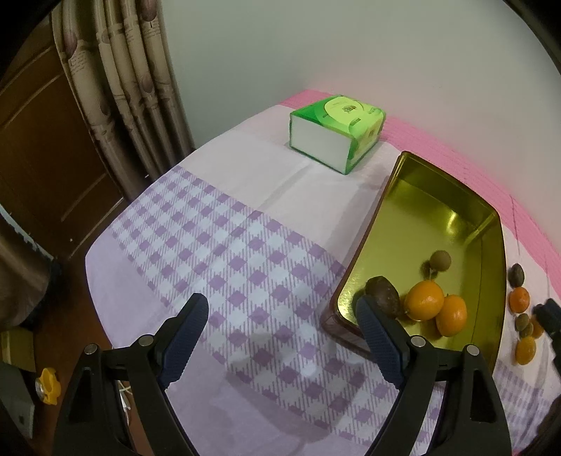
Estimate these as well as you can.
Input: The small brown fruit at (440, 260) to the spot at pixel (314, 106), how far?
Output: Around 0.251 m.
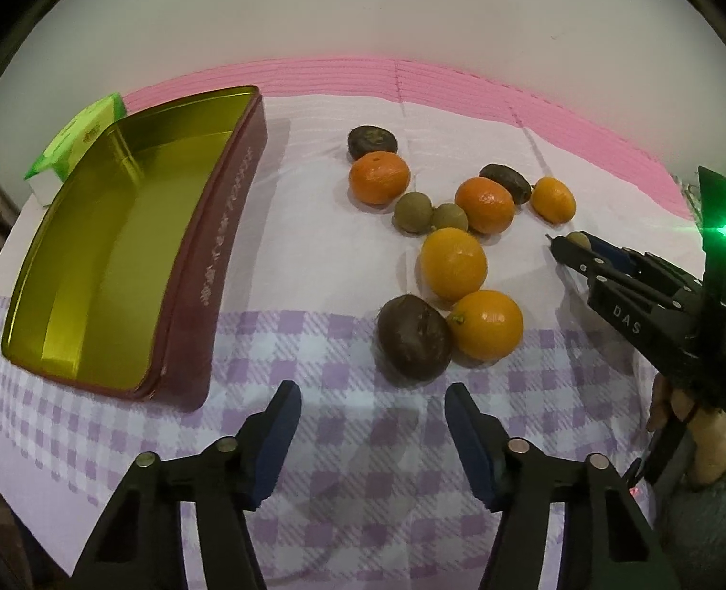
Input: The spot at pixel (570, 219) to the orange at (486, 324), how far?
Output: Around 0.154 m.
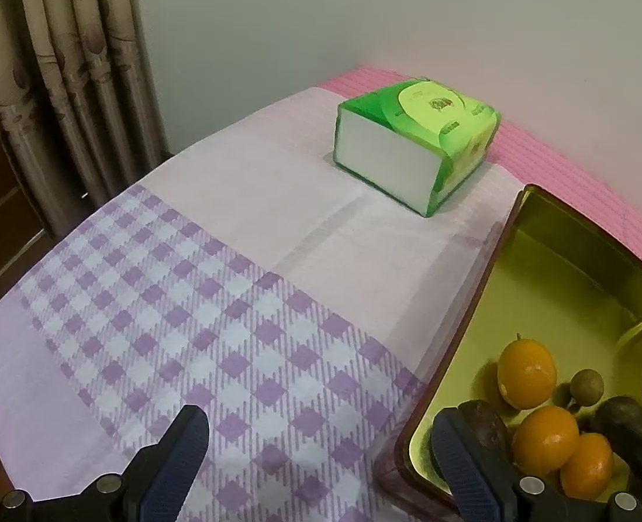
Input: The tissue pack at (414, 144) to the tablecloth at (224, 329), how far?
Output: Around 0.178 m.
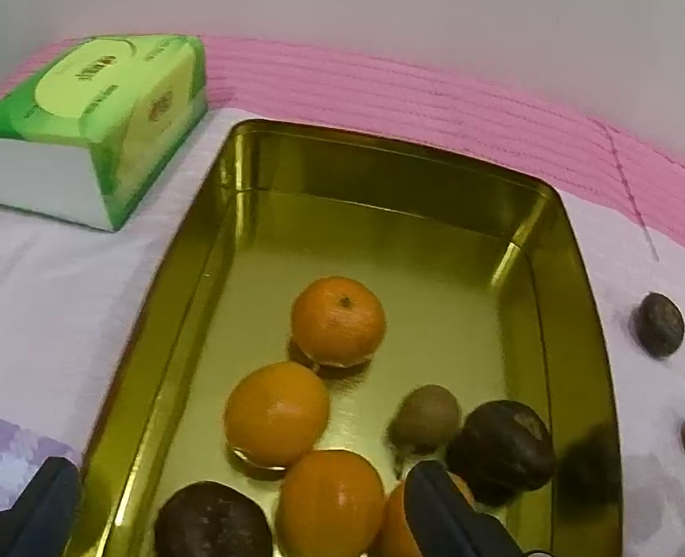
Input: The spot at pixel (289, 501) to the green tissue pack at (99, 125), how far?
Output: Around 0.188 m.
